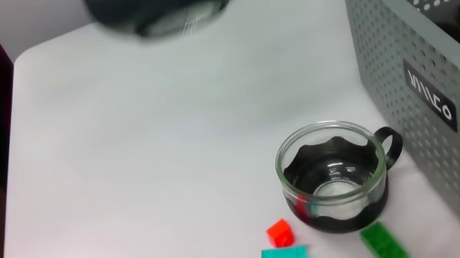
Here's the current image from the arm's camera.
For my lab report, what is the width of the cup near (334, 164)?
=> 2.9in
Camera distance of the cup near (334, 164)?
=> 16.7in
